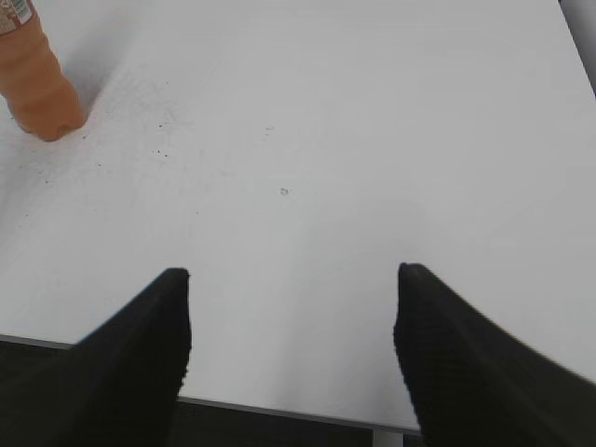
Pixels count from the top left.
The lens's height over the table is 0.328 meters.
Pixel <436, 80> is 0.000 meters above the table.
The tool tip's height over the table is 0.216 meters.
